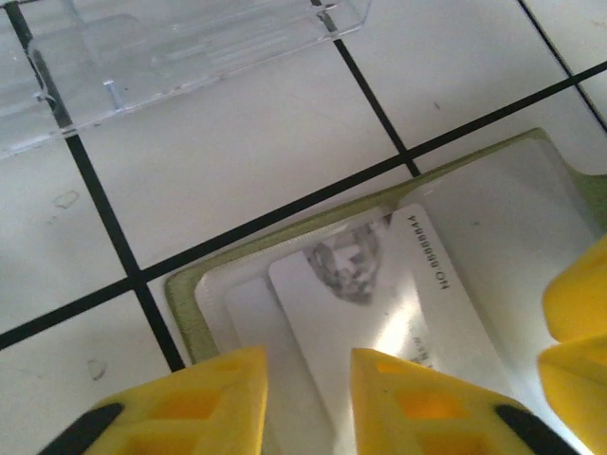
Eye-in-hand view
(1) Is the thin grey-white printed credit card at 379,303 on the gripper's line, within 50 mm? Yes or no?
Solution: Yes.
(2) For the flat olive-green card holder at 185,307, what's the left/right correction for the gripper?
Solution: 34 mm to the left.
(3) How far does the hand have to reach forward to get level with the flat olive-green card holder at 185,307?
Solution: 16 mm.
